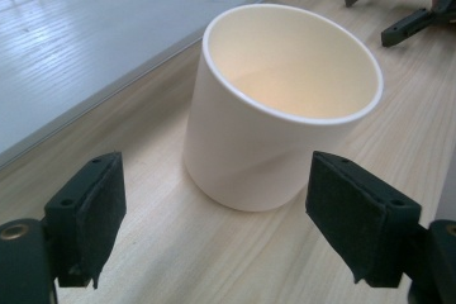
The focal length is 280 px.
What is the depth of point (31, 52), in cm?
21.6
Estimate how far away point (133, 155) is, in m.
0.188
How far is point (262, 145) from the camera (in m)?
0.114
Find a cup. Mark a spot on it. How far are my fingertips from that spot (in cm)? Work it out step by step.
Where the fingertips would meet: at (212, 170), depth ~ 11.4 cm
Cup: at (288, 85), depth ~ 17.7 cm
Forward = object depth - fingertip depth = 17.7 - 11.4 = 6.3 cm
Right of the fingertips ~ 5.4 cm
Down from the fingertips ~ -5.1 cm
Total distance = sqrt(forward**2 + right**2 + down**2) = sqrt(6.3**2 + 5.4**2 + (-5.1)**2) = 9.7 cm
